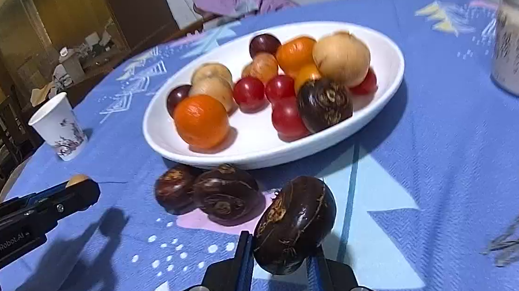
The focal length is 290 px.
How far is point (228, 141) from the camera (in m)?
0.244
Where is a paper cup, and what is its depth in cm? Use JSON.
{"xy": [54, 120], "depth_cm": 29.6}
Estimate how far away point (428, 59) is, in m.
0.277
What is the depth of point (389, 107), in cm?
23.3
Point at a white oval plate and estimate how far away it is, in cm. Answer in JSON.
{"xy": [261, 138], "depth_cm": 23.4}
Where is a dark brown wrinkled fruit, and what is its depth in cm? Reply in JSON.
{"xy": [300, 216], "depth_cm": 10.5}
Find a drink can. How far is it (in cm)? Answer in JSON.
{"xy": [510, 65], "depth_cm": 18.8}
